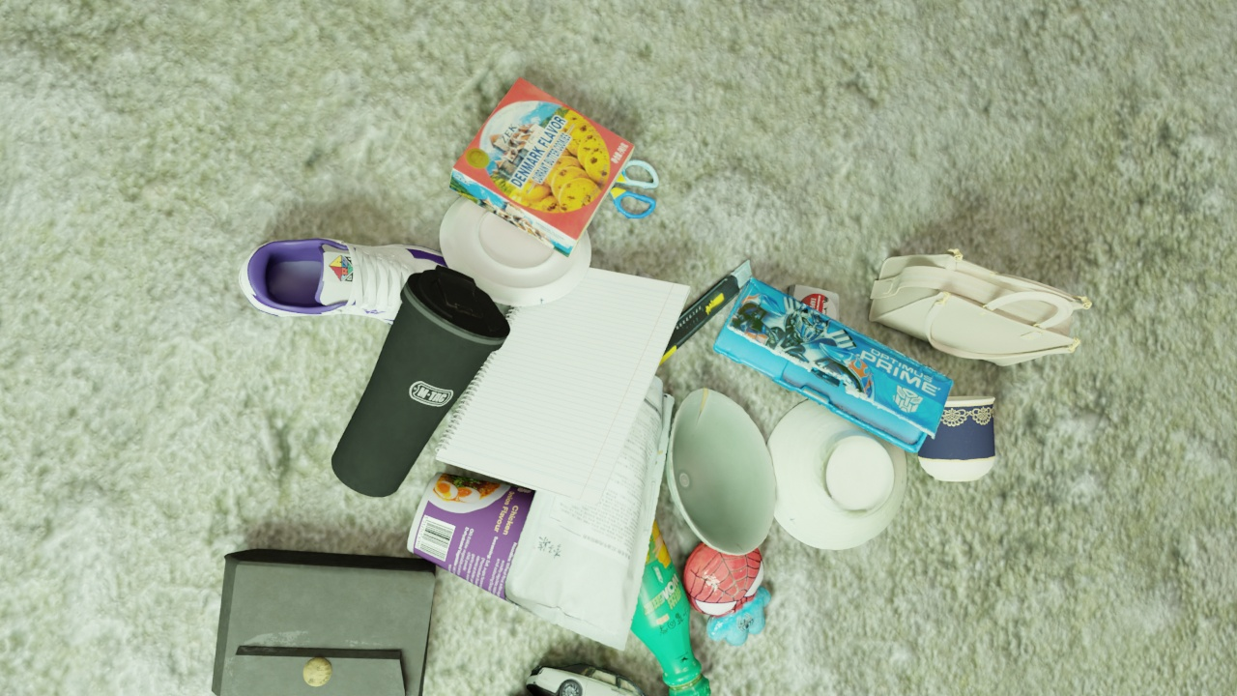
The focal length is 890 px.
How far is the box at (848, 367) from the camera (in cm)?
93.7
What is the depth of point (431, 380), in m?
0.794
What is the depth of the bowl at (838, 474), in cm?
98.0
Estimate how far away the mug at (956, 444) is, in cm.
100.3
